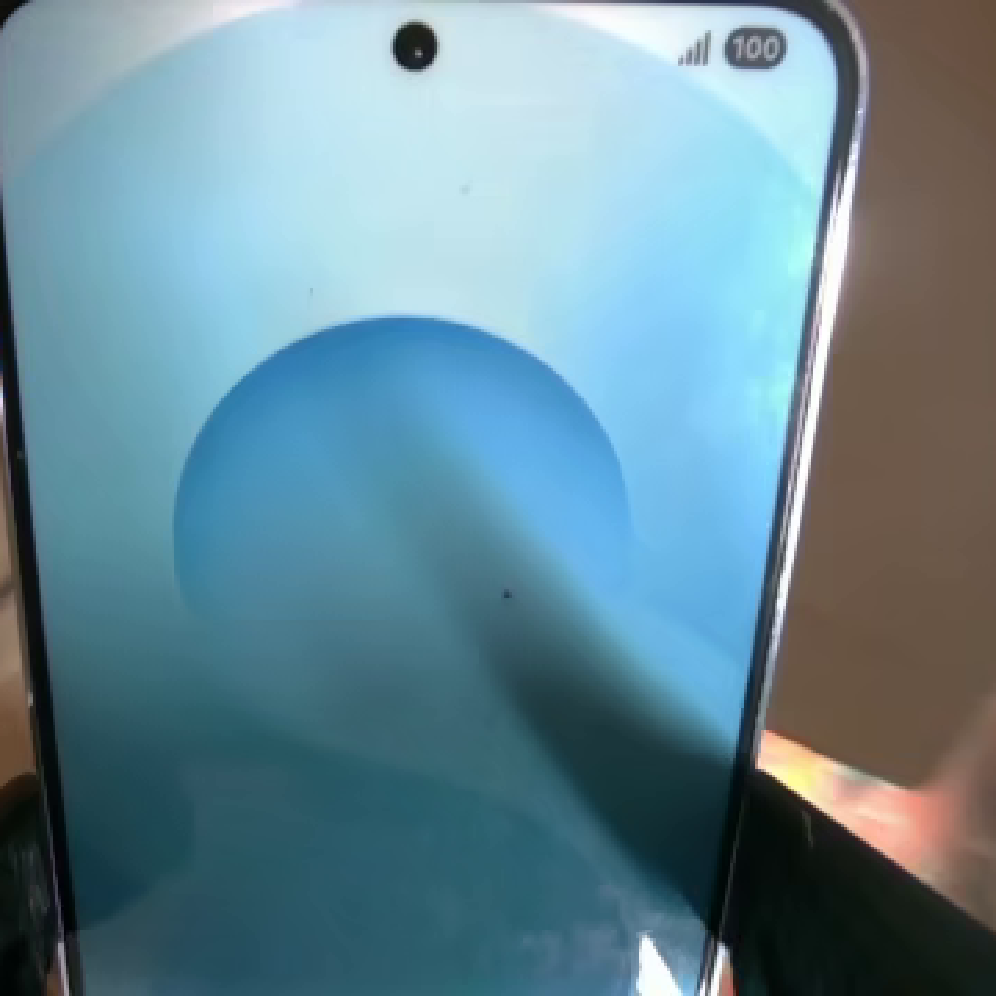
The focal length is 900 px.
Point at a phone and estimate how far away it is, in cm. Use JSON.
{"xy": [419, 244], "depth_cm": 6.7}
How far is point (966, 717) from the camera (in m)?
0.895
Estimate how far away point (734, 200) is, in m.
0.066
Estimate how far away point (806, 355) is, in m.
0.070
